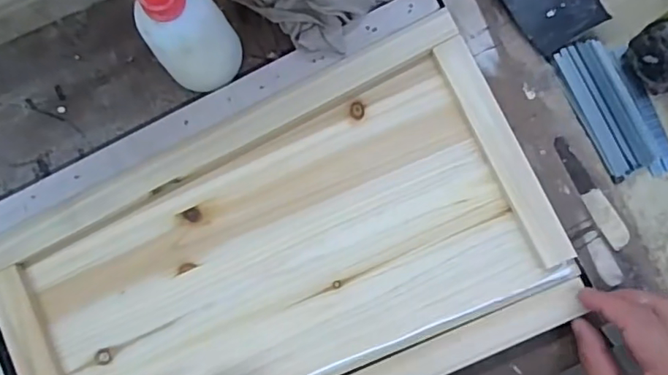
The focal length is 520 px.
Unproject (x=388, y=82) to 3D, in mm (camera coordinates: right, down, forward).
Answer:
(47, -88, 445)

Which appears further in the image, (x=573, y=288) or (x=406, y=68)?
(x=406, y=68)

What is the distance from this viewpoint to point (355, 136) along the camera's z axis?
440 millimetres

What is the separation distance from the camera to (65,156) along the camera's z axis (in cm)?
45.3

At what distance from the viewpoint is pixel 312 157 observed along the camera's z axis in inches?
17.23

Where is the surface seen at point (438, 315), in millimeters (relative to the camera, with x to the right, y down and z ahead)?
(84, 103, 406)

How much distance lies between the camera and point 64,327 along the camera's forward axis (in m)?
0.414

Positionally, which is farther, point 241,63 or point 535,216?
point 241,63

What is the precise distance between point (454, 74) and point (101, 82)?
11.93 inches

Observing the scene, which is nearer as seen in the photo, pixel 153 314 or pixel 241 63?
pixel 153 314

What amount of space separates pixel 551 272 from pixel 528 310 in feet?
0.118

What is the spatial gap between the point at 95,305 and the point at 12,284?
0.216 feet

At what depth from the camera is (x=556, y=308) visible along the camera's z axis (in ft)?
1.292

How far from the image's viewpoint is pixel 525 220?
0.412m

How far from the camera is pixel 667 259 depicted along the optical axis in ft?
1.402

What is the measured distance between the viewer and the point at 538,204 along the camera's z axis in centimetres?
41.1

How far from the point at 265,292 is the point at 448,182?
174 mm

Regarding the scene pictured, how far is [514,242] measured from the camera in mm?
413

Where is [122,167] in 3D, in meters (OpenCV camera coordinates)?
(-0.172, -0.015, 0.433)

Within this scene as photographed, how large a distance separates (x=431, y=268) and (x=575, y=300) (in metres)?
0.112

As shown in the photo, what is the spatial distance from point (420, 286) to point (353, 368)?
0.274 feet
